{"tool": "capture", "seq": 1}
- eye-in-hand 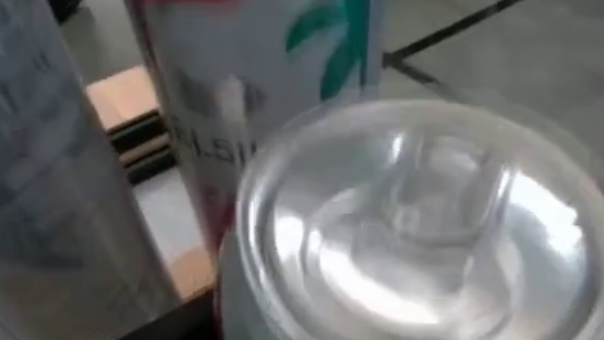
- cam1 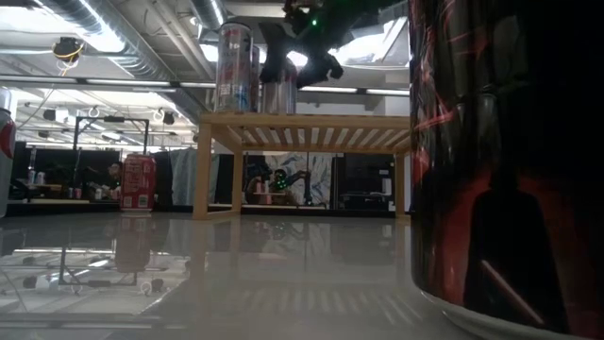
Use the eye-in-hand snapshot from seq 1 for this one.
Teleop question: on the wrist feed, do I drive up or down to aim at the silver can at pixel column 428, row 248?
Should be up.
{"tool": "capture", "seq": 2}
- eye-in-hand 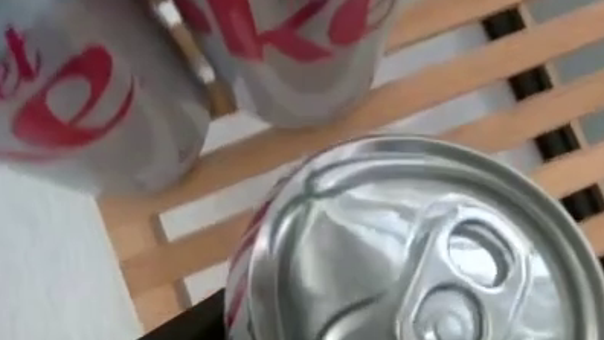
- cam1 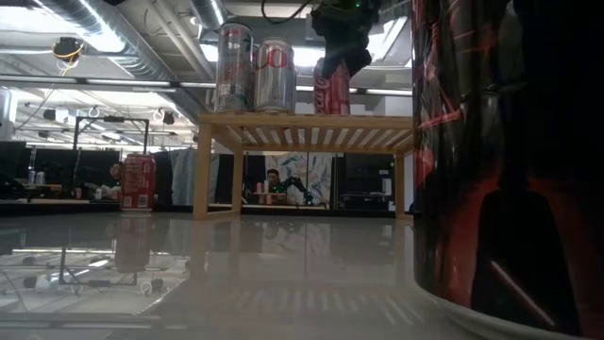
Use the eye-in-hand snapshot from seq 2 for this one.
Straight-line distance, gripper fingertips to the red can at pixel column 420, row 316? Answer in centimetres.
About 3.8 centimeters.
